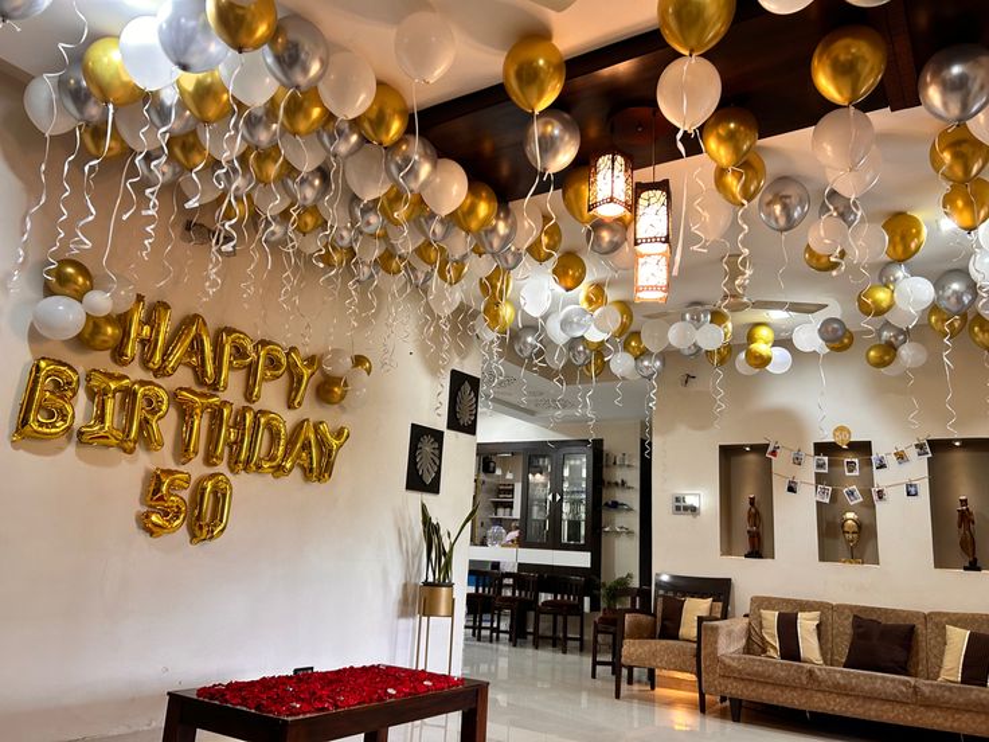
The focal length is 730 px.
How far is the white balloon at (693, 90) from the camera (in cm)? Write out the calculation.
Endpoints: (689, 56), (689, 133)
True size ≈ 28.3 cm
Size in pixels = 133 - 56 = 77 px
Depth = focal length * true size / size in pixels = 730 * 28.3 / 77 = 268.3 cm
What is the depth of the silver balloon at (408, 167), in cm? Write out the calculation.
Endpoints: (411, 135), (411, 193)
True size ≈ 26.6 cm
Size in pixels = 193 - 135 = 58 px
Depth = focal length * true size / size in pixels = 730 * 26.6 / 58 = 334.8 cm
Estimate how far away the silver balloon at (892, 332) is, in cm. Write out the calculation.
Endpoints: (878, 328), (907, 341)
True size ≈ 24.1 cm
Size in pixels = sqrt((907 - 878)^2 + (341 - 328)^2) = 32 px
Depth = focal length * true size / size in pixels = 730 * 24.1 / 32 = 549.8 cm
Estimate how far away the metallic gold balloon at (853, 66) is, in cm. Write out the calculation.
Endpoints: (850, 26), (849, 106)
True size ≈ 29.1 cm
Size in pixels = sqrt((850 - 849)^2 + (106 - 26)^2) = 80 px
Depth = focal length * true size / size in pixels = 730 * 29.1 / 80 = 265.5 cm
